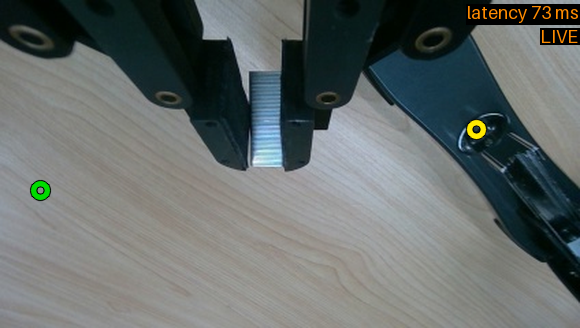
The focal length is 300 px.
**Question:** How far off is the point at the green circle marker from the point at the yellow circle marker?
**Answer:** 28.4cm.

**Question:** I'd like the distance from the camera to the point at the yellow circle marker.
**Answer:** 16.8cm.

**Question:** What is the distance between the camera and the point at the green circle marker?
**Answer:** 20.5cm.

